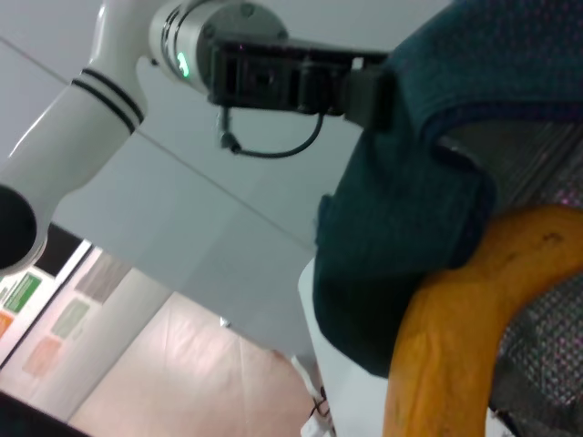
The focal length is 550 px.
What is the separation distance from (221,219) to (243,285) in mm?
217

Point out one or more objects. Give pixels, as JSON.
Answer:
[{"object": "banana", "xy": [455, 338]}]

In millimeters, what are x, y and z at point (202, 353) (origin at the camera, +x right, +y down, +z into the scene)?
(-458, 642, 2670)

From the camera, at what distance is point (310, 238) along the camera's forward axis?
4.793 feet

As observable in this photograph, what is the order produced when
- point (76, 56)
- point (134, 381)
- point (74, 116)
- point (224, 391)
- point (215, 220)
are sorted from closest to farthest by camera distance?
point (74, 116) → point (76, 56) → point (215, 220) → point (224, 391) → point (134, 381)

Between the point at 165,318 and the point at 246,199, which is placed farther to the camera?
the point at 165,318

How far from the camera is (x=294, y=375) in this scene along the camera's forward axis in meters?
1.95

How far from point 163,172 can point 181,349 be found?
177.8cm

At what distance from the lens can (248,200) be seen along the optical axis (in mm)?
1392

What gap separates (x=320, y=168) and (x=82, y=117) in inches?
39.01

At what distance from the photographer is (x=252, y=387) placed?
6.970 feet

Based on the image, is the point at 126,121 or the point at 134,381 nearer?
the point at 126,121

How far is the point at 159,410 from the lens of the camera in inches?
103.96

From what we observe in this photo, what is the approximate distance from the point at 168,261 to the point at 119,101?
1085mm

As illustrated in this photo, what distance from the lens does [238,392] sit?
2.19m

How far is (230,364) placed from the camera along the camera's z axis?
2.39m

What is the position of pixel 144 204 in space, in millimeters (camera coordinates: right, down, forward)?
(-379, -40, 1370)

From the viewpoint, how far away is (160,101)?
1252mm
